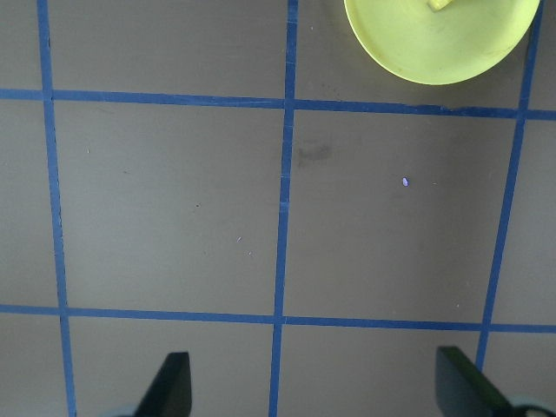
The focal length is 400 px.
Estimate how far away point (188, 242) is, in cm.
44.0
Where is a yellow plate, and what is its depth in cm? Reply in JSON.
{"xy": [442, 43], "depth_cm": 38.6}
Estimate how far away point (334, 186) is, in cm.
42.5
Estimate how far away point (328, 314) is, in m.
0.459
